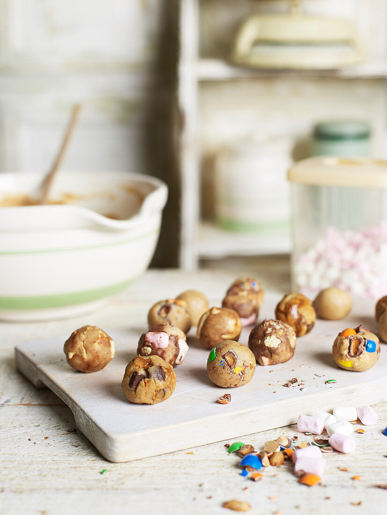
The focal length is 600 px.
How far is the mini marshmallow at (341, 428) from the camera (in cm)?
55.3
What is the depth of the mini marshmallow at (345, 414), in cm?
57.8
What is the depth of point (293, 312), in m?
0.71
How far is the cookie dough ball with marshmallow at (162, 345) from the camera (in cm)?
62.8
